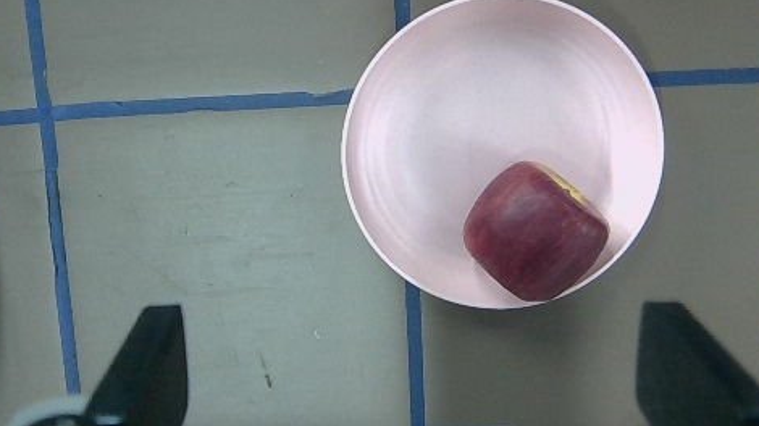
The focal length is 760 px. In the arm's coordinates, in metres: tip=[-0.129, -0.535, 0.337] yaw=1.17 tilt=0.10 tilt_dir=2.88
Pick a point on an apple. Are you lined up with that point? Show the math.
Apple: pixel (533, 233)
Going straight down, the gripper lands at: (392, 148)
Gap right in the picture ≈ 0.076 m
Gap up in the picture ≈ -0.039 m
Picture right, in the arm's axes = (cos(yaw), sin(yaw)) = (cos(1.17), sin(1.17)) = (0.390, 0.921)
Picture up, in the arm's axes = (-sin(yaw), cos(yaw)) = (-0.921, 0.390)
Move = gap right × picture right + gap up × picture up = 0.076 × (0.390, 0.921) + (-0.039) × (-0.921, 0.390) = (0.066, 0.055) m
Goal = tip + move = (-0.129, -0.535) + (0.066, 0.055) = (-0.063, -0.480) m
Length of the move = √(0.066² + 0.055²) = 0.086 m
Lined up (within 0.02 m)? 0.086 ≥ 0.02, so no
